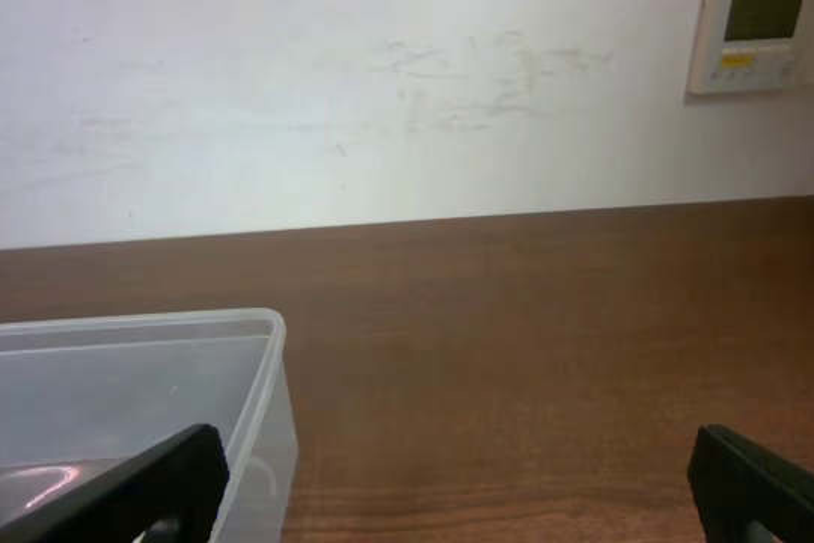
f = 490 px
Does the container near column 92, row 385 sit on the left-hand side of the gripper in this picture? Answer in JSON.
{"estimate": true}
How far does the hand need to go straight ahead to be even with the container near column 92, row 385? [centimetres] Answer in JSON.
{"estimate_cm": 15.8}
